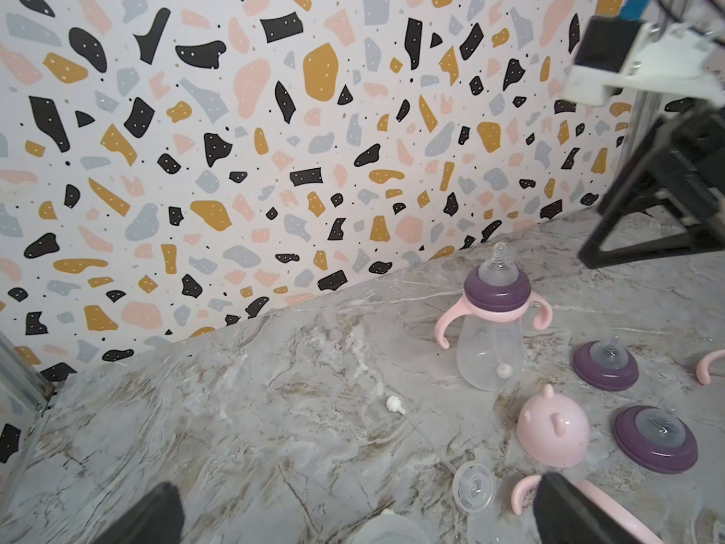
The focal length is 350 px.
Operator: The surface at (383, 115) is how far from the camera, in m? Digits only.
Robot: 0.565
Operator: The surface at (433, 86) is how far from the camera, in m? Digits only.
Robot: 0.571
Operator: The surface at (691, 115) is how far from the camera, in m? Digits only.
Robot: 0.230
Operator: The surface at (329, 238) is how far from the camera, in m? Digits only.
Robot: 0.626
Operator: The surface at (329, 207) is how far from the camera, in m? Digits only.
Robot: 0.602
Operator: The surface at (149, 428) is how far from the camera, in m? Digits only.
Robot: 0.455
